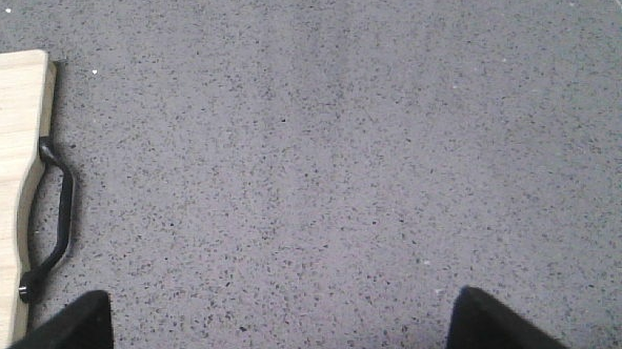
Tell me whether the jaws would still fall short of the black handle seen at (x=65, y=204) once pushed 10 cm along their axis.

Yes

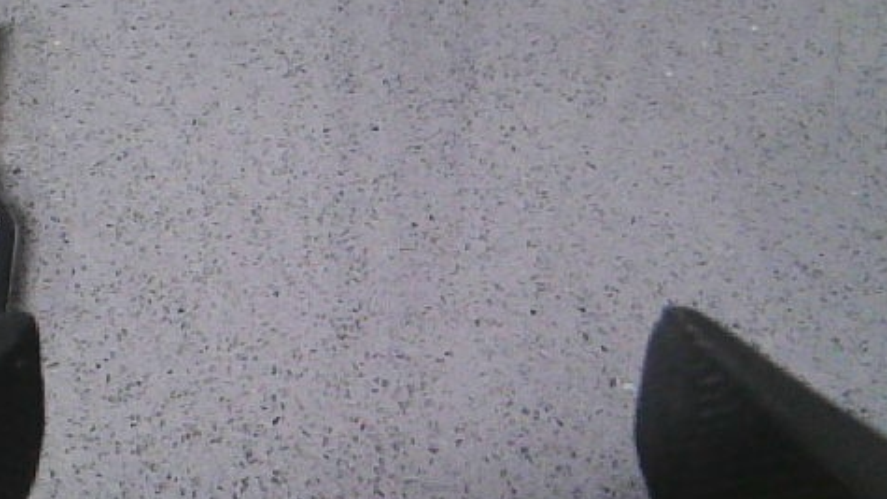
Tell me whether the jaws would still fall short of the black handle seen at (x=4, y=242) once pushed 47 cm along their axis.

No

